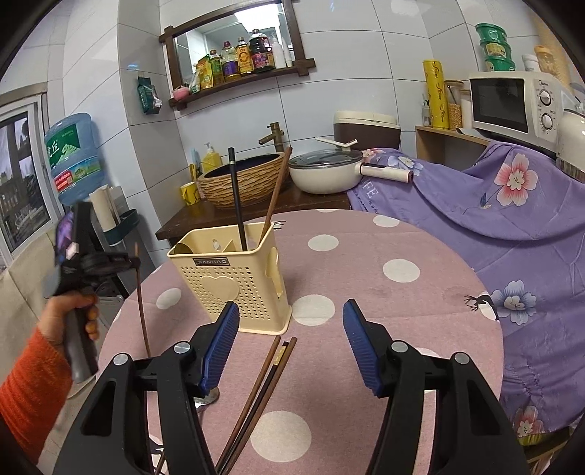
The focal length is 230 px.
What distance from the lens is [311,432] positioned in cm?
18.5

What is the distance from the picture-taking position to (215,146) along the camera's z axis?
3.546 ft

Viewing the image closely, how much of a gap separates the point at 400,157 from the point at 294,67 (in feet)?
2.122

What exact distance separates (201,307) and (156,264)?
802mm

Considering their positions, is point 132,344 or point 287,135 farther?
point 287,135

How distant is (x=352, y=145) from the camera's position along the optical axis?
82.1cm

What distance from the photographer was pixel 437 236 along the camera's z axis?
571mm

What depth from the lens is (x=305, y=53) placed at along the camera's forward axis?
0.806 m

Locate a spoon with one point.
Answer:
(210,398)

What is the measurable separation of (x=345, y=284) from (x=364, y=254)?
9.7 cm

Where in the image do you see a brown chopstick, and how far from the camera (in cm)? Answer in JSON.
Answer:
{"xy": [276, 190], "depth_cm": 27.7}

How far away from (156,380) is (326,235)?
0.506m

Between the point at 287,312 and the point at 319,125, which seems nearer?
the point at 287,312

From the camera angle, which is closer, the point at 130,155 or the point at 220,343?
the point at 220,343

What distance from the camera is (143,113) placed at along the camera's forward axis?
0.718 m

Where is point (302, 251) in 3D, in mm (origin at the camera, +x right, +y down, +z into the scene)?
(22, 13, 500)

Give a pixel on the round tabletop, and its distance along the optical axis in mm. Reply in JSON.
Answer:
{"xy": [420, 322], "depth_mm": 278}

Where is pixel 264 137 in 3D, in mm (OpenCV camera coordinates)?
(-126, -495, 938)

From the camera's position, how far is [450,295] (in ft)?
0.982

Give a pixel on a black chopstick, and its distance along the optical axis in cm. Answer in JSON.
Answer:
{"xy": [236, 197], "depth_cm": 27.8}

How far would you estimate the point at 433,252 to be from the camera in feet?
1.309
